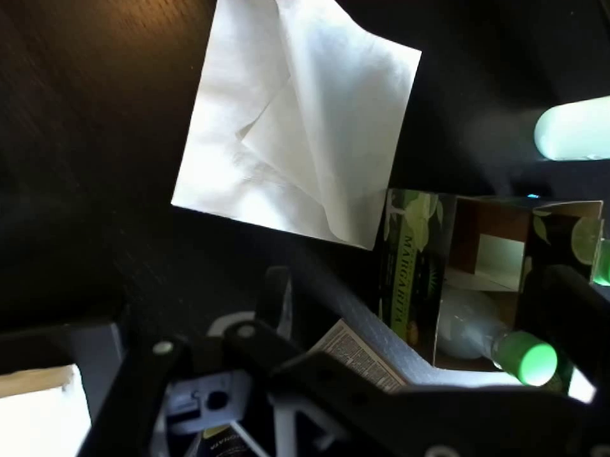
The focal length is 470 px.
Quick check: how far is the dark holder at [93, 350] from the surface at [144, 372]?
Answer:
236 mm.
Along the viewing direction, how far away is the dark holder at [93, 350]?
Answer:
309 mm.
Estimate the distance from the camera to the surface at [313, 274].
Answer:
378 mm.
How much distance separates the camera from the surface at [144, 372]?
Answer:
102 mm.
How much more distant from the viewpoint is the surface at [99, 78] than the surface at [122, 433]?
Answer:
247 mm.
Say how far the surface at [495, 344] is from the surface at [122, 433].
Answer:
225 mm.
